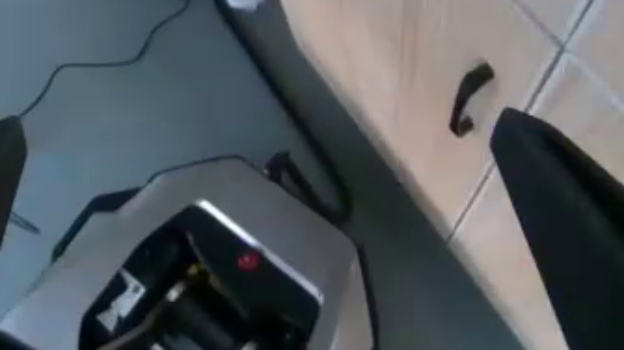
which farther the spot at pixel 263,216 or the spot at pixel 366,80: The spot at pixel 263,216
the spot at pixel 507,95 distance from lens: 40.5 cm
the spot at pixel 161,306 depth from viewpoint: 94.6 cm
